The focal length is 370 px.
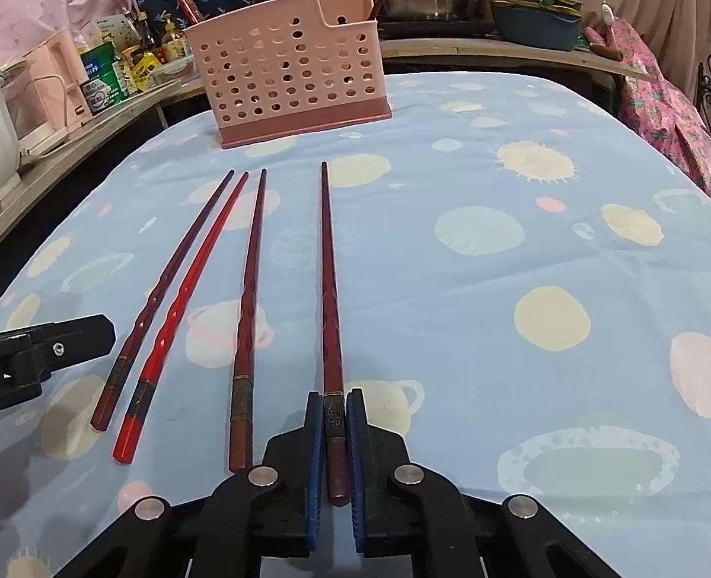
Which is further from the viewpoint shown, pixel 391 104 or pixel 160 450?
pixel 391 104

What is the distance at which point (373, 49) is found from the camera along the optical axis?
298 millimetres

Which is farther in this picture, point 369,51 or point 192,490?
point 369,51

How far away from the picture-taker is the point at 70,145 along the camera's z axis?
0.411m

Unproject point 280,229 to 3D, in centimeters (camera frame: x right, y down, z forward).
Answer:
(-4.5, -3.6, 21.8)

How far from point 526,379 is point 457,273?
0.062m

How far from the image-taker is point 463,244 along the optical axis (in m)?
0.183

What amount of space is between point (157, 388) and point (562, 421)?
6.54 inches

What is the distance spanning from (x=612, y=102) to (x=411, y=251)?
3.057 feet

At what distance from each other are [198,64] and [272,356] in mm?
324

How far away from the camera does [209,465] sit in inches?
4.55

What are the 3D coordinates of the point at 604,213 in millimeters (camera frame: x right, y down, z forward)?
(155, -50, 188)

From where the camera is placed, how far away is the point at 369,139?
302 millimetres

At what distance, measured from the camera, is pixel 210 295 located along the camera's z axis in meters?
0.185

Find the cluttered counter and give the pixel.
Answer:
(98, 117)

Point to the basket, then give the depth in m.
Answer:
[293,76], 0.309 m

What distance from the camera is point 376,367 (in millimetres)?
138

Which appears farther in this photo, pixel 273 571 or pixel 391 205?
pixel 391 205

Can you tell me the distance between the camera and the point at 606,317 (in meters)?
0.134
